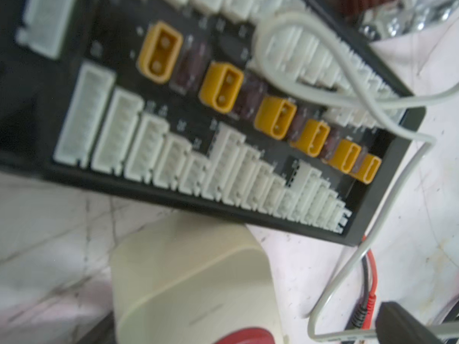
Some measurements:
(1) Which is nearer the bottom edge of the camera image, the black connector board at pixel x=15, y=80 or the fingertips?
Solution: The fingertips.
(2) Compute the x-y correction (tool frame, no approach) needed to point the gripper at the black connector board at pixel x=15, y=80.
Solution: Left: 4.5 centimeters, up: 8.1 centimeters.
